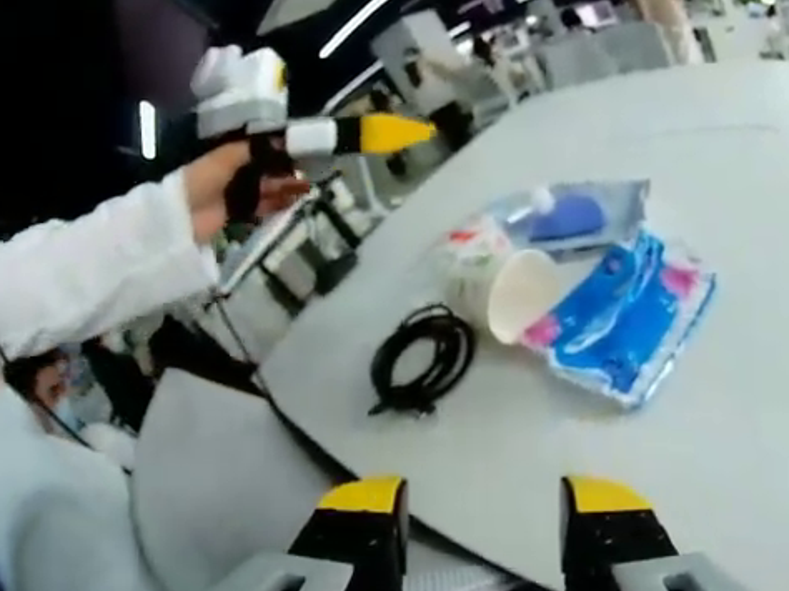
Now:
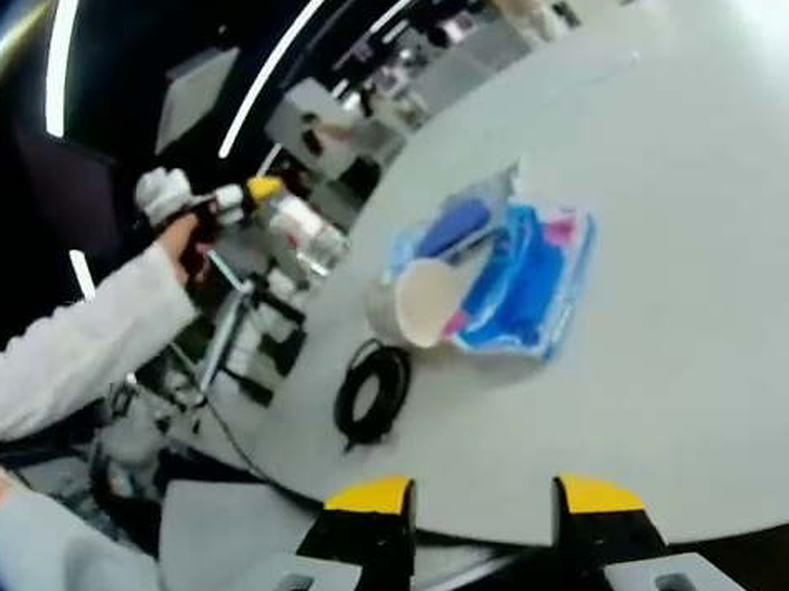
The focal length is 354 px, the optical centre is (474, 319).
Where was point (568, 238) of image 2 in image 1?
[687, 291]
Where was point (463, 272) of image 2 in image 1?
[562, 274]
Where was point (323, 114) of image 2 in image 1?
[433, 49]
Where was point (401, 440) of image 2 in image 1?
[442, 427]
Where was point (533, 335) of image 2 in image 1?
[626, 380]
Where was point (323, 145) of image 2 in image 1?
[424, 78]
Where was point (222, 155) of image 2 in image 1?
[322, 55]
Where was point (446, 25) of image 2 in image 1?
[583, 7]
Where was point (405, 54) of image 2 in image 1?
[531, 19]
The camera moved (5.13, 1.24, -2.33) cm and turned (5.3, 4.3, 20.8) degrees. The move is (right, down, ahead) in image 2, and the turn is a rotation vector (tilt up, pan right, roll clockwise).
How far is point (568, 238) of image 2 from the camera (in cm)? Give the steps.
Match in image 1: (687, 291)
Lens distortion: too large to triangulate
Depth by eye ≈ 26.3 cm
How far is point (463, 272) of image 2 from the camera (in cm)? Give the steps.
Match in image 1: (562, 274)
Lens distortion: small
Without the rotation = (562, 274) rotated by (-5.3, -4.3, -20.8) degrees = (519, 284)
Parallax in x = 519 - 463 = 56 px
Pixels from centre = 519 - 474 = 45 px
Depth = (focal length * move right - pixels from centre * move ahead) / parallax = (354 * 5.13 - 45 * (-2.33)) / 56 = (1816.02 - (-104.85)) / 56 = 1920.87 / 56 = 34.3 cm
